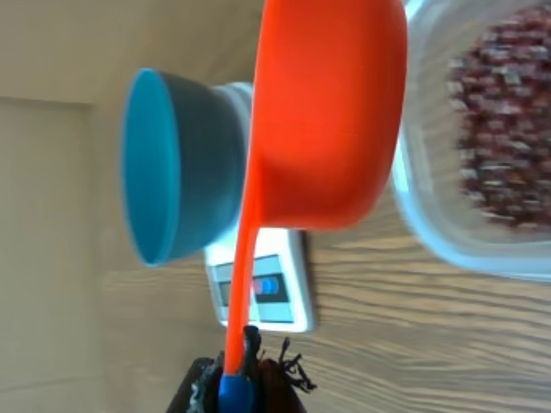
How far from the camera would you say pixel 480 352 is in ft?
0.894

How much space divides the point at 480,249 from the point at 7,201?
42.55 inches

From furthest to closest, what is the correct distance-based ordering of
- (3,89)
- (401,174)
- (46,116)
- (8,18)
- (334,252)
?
1. (46,116)
2. (3,89)
3. (8,18)
4. (334,252)
5. (401,174)

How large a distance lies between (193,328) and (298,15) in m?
0.574

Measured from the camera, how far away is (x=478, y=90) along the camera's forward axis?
216 mm

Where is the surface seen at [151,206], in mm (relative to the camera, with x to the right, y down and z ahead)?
(-122, 0, 499)

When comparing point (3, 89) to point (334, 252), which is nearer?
point (334, 252)

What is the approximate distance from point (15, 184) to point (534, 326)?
1.066 meters

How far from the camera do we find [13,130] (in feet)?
3.462

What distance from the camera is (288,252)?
0.394 m

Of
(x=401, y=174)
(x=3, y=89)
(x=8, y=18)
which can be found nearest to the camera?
(x=401, y=174)

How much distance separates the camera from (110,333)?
3.446 ft

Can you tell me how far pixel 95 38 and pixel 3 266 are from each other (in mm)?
543

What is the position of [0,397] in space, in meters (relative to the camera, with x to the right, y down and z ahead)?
(-0.578, 0.403, 1.054)

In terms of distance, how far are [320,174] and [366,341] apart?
0.910ft

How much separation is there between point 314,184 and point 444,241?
4.61 inches

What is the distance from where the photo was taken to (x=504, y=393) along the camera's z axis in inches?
10.25

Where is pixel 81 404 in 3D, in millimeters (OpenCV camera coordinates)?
(-434, 442, 1130)

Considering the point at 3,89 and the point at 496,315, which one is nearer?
the point at 496,315

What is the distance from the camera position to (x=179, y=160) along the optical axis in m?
0.358

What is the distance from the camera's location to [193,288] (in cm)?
62.5

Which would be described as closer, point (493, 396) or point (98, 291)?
point (493, 396)

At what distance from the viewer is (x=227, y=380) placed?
78 millimetres
